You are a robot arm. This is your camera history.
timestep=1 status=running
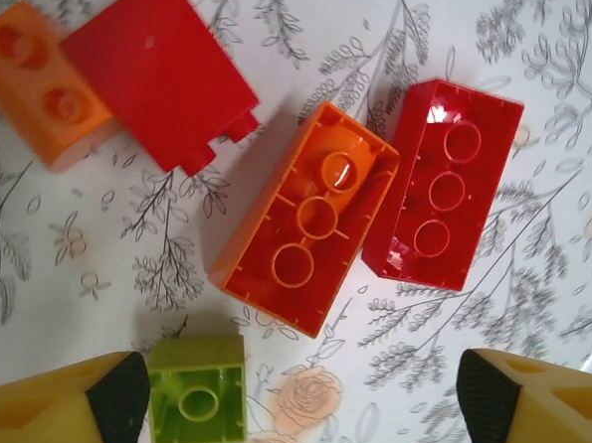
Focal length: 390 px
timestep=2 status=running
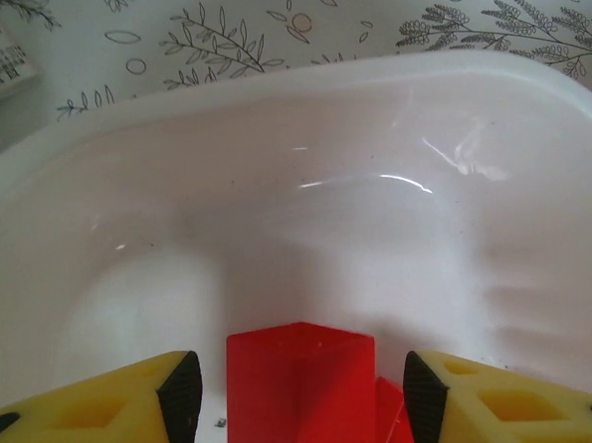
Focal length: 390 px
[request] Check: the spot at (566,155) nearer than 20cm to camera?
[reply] yes
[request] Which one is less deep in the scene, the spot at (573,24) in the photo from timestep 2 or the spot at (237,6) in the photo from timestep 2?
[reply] Between the spot at (573,24) in the photo from timestep 2 and the spot at (237,6) in the photo from timestep 2, the one more in the foreground is the spot at (237,6) in the photo from timestep 2.
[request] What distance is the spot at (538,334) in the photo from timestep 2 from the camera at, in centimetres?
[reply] From the lens, the spot at (538,334) in the photo from timestep 2 is about 12.5cm away.
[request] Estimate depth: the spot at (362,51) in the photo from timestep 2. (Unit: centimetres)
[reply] The spot at (362,51) in the photo from timestep 2 is at a depth of 15.0cm.
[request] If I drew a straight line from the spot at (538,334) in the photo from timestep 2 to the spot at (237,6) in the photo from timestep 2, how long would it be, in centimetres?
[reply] As the crow flies, the spot at (538,334) in the photo from timestep 2 to the spot at (237,6) in the photo from timestep 2 is 15.5cm.
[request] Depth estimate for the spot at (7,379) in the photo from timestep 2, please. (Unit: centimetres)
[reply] From where the picture was taken, the spot at (7,379) in the photo from timestep 2 is about 11.4cm away.
